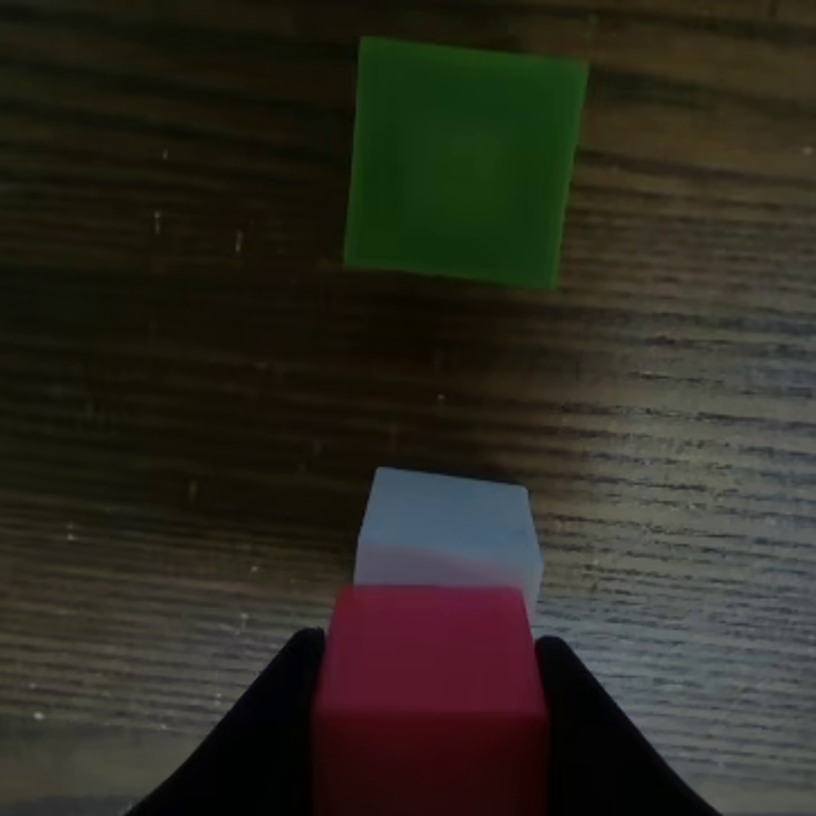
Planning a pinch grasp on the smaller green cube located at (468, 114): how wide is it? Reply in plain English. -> It measures about 2.5 cm.
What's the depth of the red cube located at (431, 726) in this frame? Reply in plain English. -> I'd say 7.9 cm.
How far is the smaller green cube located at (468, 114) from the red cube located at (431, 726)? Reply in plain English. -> Close to 6.8 cm.
